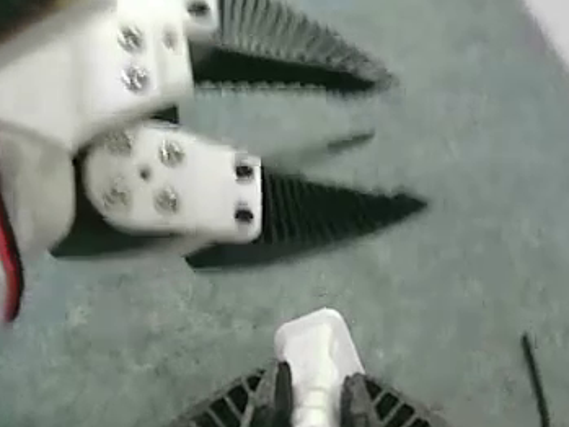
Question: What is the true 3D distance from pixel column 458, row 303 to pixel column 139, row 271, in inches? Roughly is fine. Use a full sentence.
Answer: Taking depth into account, pixel column 458, row 303 and pixel column 139, row 271 are 7 inches apart.

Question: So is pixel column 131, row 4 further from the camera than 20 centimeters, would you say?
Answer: no

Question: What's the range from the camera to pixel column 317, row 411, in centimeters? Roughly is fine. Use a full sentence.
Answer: Pixel column 317, row 411 is at a depth of 12 centimeters.

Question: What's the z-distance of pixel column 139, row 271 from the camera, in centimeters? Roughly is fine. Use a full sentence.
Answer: From where the picture was taken, pixel column 139, row 271 is about 38 centimeters away.

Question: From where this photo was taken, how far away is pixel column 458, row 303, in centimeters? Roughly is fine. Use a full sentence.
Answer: Pixel column 458, row 303 has a depth from the camera of 42 centimeters.

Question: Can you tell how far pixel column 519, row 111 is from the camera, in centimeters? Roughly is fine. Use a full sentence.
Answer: Looking through the camera, pixel column 519, row 111 is about 55 centimeters away.

